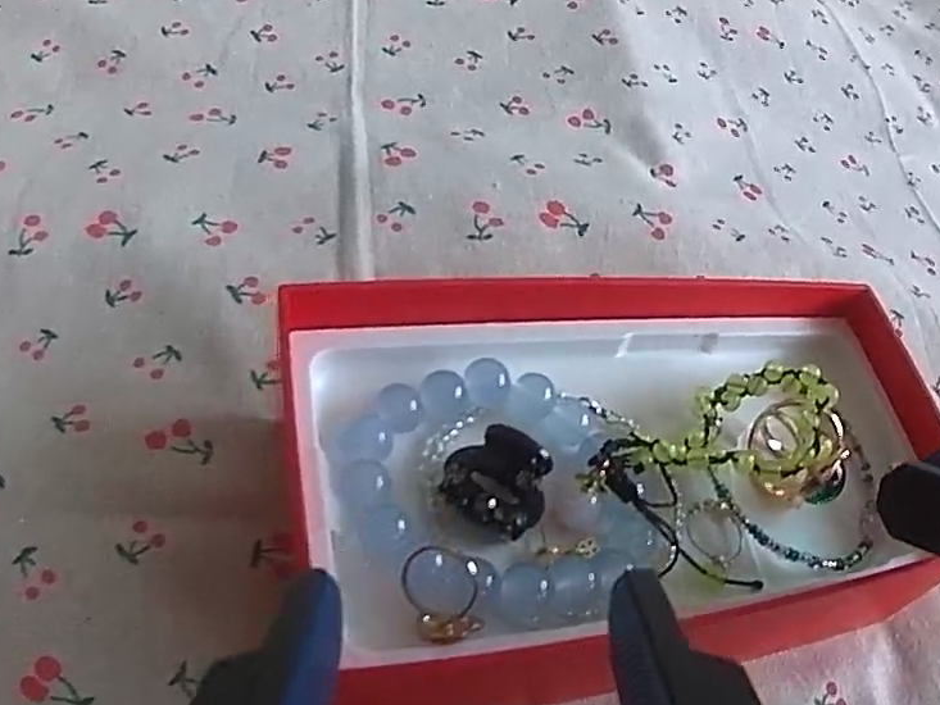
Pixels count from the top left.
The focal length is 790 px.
Q: Starting from the red box at (450, 685), which way in the image do you go to reach the dark charm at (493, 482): up or down?
A: Up
Q: I need to know whether the dark charm is too wide for fingers that open to 4.1 cm. Is it? Write 1 for yes and 0 for no.
A: 0
